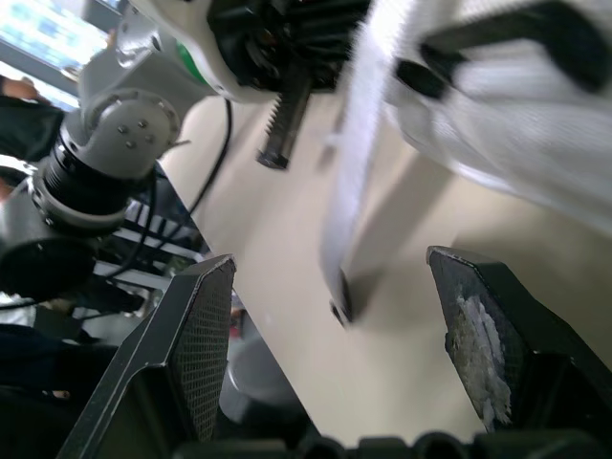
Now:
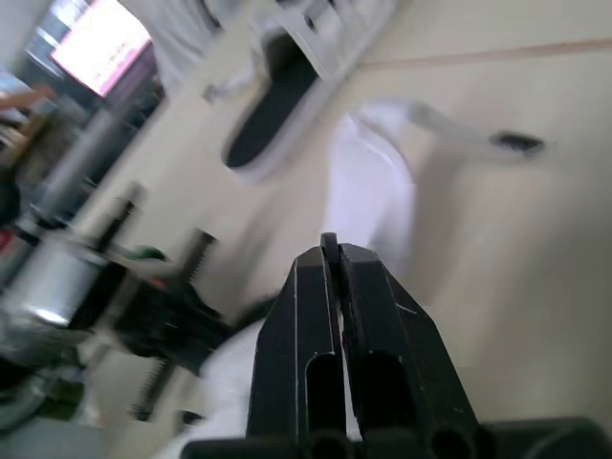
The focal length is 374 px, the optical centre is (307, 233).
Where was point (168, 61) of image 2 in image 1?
out of view
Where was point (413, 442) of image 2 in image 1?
on the gripper
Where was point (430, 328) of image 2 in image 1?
on the gripper
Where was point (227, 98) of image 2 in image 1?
out of view
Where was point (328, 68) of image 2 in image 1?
out of view
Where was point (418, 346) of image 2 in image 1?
on the gripper
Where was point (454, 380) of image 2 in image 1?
on the gripper
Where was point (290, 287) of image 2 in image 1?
on the gripper
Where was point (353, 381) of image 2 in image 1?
on the gripper
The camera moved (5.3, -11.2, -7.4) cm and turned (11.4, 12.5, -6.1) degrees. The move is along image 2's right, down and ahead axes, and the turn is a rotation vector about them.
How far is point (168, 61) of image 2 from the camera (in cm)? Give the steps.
Same point in image 1: out of view, so can't triangulate
Depth ≈ 106.3 cm
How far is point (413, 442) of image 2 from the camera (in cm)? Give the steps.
Same point in image 1: it moves with the camera, so can't triangulate
Depth ≈ 5.5 cm
